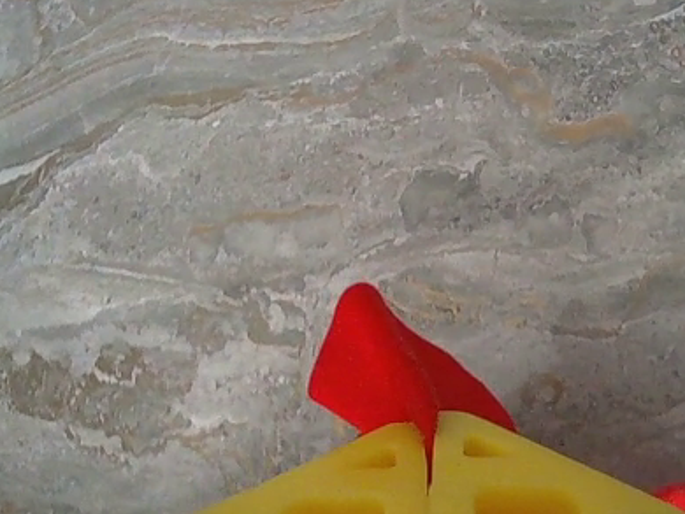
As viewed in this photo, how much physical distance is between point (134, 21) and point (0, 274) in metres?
0.131

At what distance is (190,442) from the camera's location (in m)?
0.286

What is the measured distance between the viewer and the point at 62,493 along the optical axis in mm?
310

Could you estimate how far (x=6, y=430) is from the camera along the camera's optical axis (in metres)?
0.325

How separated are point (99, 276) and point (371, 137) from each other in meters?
0.136

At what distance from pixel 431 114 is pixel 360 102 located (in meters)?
0.030

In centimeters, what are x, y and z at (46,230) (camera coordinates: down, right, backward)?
(-1.3, -13.2, -32.5)

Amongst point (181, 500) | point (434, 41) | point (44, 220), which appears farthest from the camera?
point (44, 220)

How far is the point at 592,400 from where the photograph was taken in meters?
0.224

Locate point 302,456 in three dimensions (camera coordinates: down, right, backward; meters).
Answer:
(0.074, -0.014, -0.265)

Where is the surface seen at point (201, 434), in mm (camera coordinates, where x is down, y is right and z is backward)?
(69, -55, -284)

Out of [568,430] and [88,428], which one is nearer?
[568,430]

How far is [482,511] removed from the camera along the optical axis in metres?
0.072

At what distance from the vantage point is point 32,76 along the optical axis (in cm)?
33.7

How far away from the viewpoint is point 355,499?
74 mm

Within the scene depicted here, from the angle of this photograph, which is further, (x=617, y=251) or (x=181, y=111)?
(x=181, y=111)

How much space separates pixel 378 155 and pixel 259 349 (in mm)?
89

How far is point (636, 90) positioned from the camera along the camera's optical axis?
222 mm

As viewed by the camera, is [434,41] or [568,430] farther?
[434,41]

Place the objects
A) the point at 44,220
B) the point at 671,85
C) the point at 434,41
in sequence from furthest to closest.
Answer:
the point at 44,220, the point at 434,41, the point at 671,85

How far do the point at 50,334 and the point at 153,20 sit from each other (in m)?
0.146

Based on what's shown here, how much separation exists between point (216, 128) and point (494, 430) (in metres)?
0.230

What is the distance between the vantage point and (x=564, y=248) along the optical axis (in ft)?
0.755
